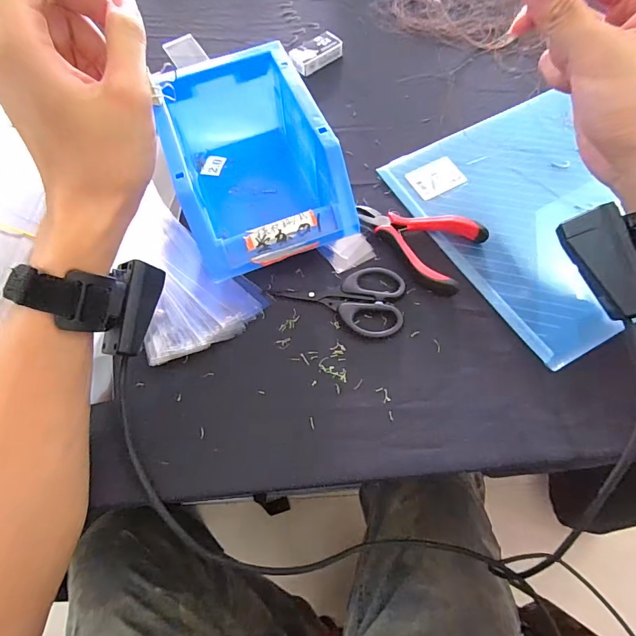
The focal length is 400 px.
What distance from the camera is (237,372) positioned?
30.7 centimetres

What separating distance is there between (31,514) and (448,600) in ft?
1.278

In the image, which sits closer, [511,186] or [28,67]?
[28,67]

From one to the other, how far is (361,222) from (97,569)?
0.479m

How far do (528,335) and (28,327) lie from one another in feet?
1.088

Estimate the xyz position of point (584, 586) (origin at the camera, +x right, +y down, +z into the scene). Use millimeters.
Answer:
(318, 320, 471)

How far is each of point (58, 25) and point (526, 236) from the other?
0.366 metres

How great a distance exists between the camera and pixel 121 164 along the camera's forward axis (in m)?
0.225

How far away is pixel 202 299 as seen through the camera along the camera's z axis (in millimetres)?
323

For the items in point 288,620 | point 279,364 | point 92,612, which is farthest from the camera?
point 288,620

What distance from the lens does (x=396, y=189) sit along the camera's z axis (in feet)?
1.235

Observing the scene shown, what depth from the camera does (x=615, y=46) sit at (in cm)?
21.2

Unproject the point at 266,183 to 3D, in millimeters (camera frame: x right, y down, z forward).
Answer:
(-50, -130, 383)

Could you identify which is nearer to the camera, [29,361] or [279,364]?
[29,361]

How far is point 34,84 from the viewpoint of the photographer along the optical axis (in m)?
0.194

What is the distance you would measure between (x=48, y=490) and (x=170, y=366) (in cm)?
10.7

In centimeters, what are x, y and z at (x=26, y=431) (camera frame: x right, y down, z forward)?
(-16.6, 6.5, 22.5)

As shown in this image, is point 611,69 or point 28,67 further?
point 611,69

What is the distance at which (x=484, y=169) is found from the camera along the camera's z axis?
379 millimetres

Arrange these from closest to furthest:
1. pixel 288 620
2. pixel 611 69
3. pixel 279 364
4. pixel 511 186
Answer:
pixel 611 69 → pixel 279 364 → pixel 511 186 → pixel 288 620

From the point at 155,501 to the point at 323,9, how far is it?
23.70 inches

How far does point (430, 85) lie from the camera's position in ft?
1.443

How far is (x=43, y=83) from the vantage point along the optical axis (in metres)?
0.195
